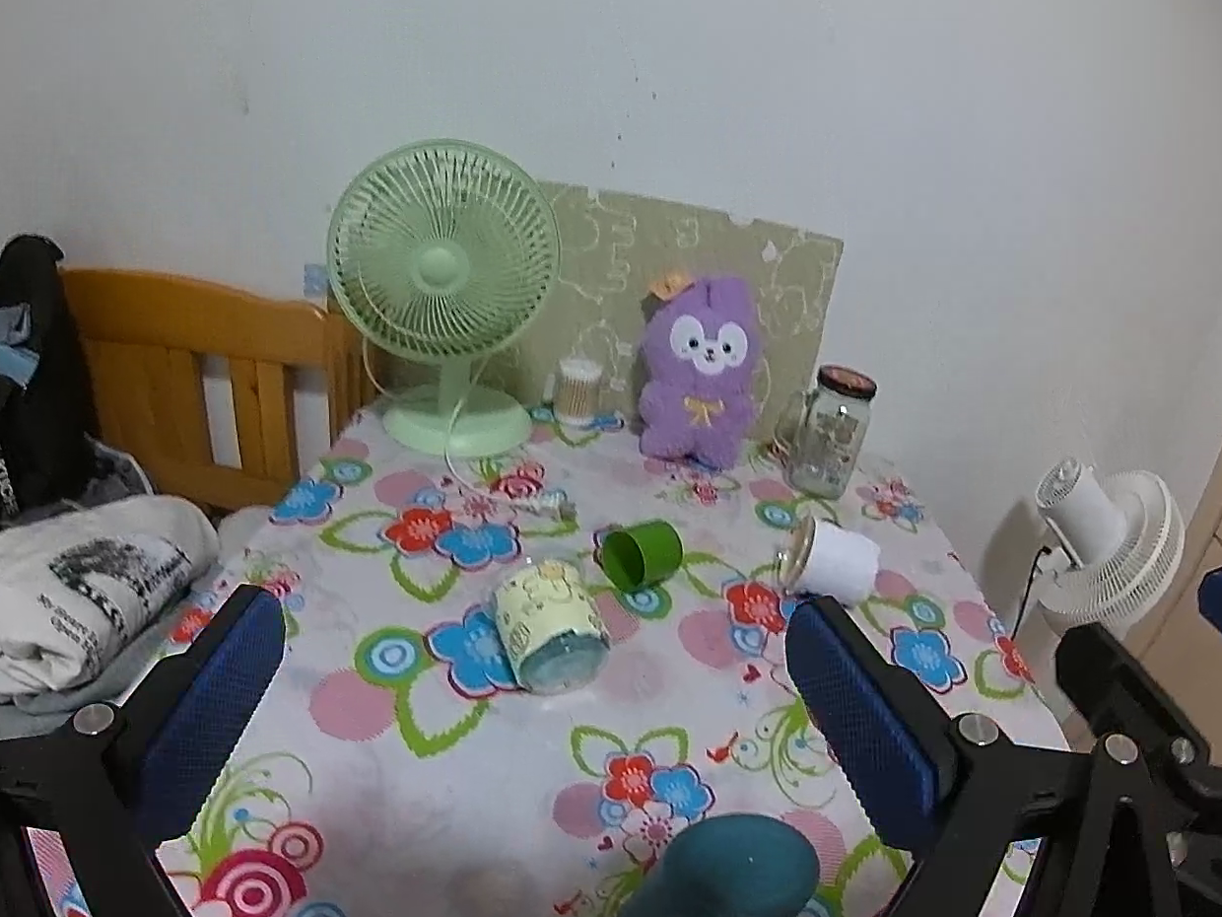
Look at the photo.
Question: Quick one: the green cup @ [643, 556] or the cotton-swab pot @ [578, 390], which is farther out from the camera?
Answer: cotton-swab pot

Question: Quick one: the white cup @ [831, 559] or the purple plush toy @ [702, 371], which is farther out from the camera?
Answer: purple plush toy

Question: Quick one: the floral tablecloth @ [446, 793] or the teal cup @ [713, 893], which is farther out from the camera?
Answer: floral tablecloth

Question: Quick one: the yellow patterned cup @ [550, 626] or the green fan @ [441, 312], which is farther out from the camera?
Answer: green fan

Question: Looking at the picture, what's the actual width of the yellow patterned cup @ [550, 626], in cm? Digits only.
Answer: 6.3

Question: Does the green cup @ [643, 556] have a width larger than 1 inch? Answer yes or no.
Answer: yes

